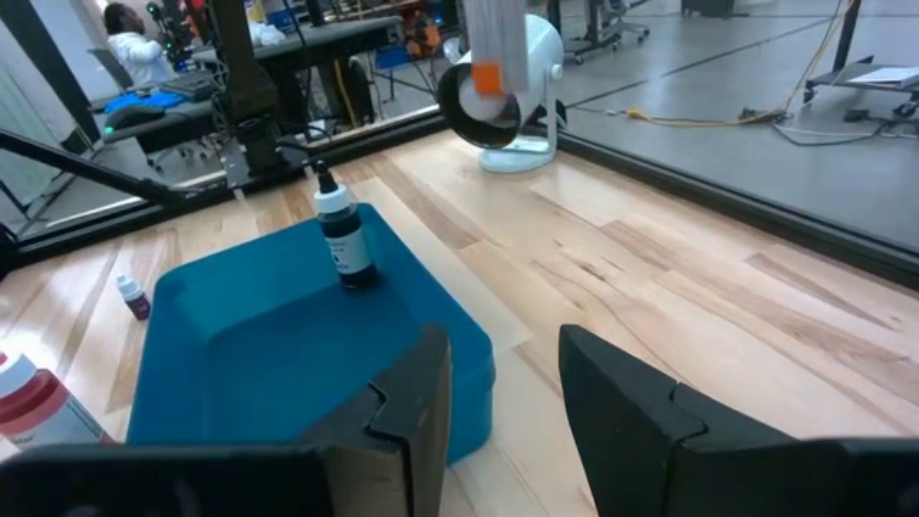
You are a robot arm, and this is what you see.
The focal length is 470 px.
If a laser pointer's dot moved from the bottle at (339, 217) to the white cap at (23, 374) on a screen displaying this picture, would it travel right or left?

Left.

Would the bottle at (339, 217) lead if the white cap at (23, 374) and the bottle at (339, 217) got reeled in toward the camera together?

No.

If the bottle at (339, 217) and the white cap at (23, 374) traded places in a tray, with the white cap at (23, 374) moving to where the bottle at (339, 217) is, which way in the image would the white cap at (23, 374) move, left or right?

Right.

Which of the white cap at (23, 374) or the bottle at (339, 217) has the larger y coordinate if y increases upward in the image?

The bottle.

